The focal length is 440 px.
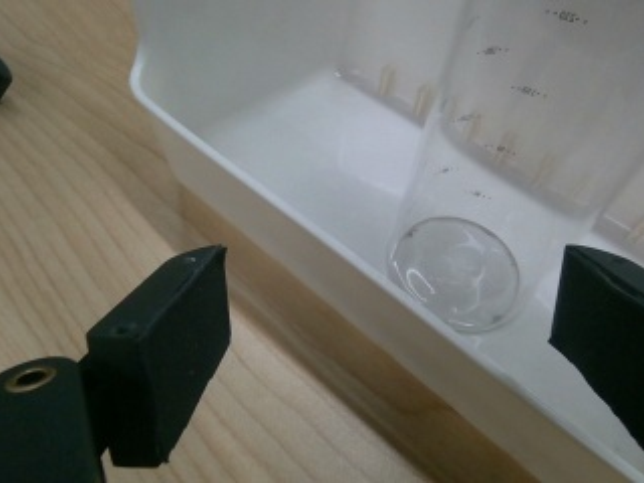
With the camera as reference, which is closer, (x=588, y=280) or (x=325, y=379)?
(x=588, y=280)

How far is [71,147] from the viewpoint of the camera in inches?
8.57

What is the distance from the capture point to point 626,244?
0.186m

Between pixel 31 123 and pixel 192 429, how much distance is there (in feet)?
0.587

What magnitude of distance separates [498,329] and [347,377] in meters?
0.061

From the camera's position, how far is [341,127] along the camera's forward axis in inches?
9.07

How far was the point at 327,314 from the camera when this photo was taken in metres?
0.166

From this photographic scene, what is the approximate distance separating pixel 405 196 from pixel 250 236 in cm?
7.5

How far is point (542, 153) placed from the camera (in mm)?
188

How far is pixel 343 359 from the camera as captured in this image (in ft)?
0.511

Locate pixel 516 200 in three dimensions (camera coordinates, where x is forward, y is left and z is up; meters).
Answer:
(0.200, -0.092, 0.020)

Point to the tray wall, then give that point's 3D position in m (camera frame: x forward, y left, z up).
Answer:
(262, 190), at (0.136, 0.018, 0.016)

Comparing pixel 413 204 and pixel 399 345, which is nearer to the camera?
pixel 399 345

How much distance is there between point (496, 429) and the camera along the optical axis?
12.2 centimetres

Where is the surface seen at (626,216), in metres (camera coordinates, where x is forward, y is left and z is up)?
(0.186, -0.137, 0.011)

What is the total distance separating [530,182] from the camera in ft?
0.666

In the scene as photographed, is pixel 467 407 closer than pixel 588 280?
No

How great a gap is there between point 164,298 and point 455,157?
0.550 ft
